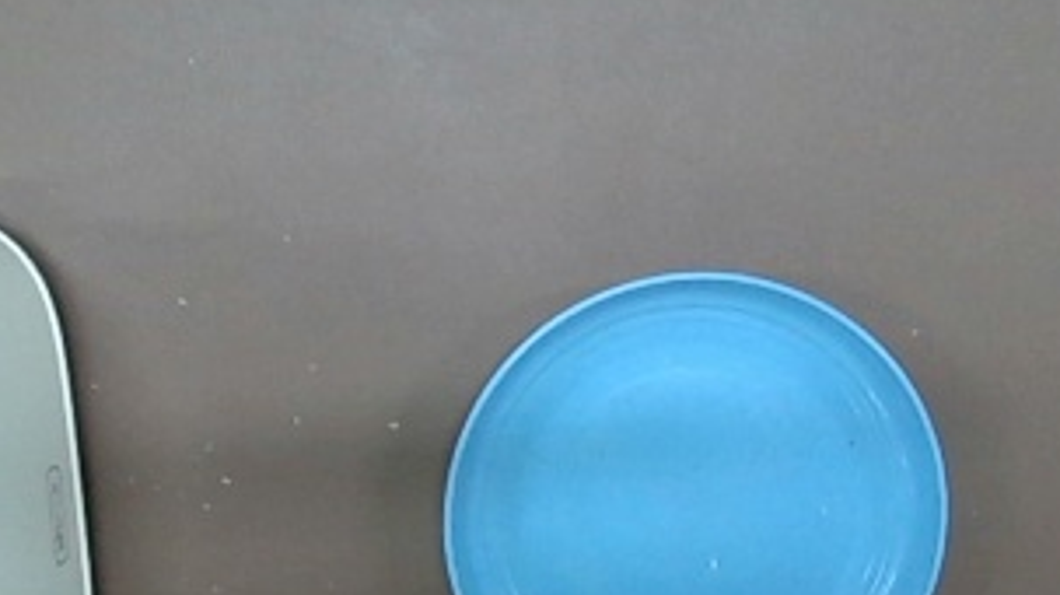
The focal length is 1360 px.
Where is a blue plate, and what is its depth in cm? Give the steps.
Location: (694, 512)
Edge pixels: (446, 516), (946, 516)
Apparent size = 946 − 446 = 500 px
Real size ≈ 19.8 cm
Depth = focal length × real size ÷ apparent size = 1360 × 19.8 ÷ 500 = 53.9 cm
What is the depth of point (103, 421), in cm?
55.1
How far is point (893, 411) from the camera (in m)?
0.532
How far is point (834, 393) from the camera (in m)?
0.536
